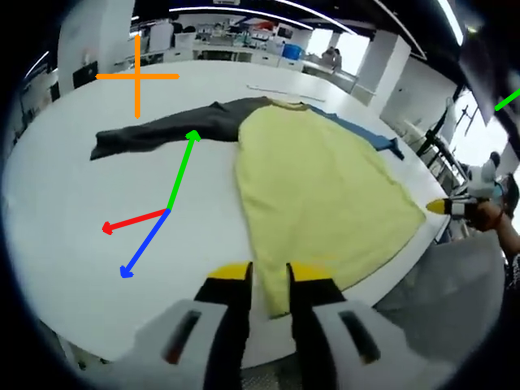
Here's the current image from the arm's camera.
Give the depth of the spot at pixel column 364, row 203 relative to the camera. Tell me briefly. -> It's roughly 24 cm from the lens.
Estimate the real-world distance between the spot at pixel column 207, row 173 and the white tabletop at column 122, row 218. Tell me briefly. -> roughly 12 cm
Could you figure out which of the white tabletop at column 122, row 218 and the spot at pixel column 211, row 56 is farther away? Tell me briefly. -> It would be the spot at pixel column 211, row 56.
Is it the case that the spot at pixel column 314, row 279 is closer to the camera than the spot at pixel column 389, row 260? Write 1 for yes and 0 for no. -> 1
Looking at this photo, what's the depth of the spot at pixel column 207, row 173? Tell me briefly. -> Roughly 21 cm from the viewpoint.
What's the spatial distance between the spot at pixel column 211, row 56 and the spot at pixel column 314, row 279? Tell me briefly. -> Looks like 350 cm.
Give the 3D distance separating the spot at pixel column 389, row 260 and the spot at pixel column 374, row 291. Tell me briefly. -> About 6 cm.
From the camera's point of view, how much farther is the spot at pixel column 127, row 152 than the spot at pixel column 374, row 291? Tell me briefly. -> Roughly 4 cm.
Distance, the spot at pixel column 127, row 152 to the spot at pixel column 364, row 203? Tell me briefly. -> They're about 38 cm apart.
